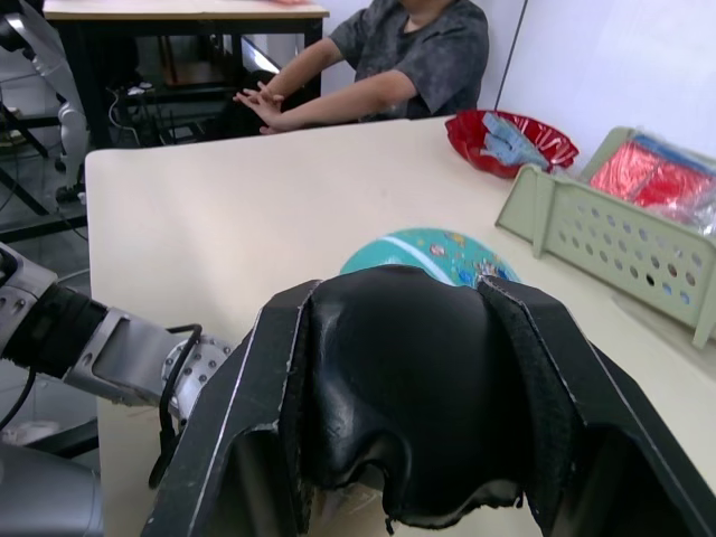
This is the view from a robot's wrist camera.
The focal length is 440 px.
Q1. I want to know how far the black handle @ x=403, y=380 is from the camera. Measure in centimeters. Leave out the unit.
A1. 6.6

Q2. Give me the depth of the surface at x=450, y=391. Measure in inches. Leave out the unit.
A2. 2.6

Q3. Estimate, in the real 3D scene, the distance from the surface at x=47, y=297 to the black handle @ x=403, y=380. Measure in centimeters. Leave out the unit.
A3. 31.7

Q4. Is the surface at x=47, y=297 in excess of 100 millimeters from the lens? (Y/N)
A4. Y.

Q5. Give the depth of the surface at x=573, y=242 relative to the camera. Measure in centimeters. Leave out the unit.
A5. 56.1

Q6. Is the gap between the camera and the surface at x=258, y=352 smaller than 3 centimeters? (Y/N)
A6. N.

